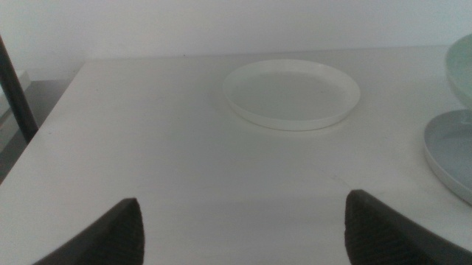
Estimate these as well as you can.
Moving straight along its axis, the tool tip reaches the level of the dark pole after 27cm.
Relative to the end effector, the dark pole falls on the left.
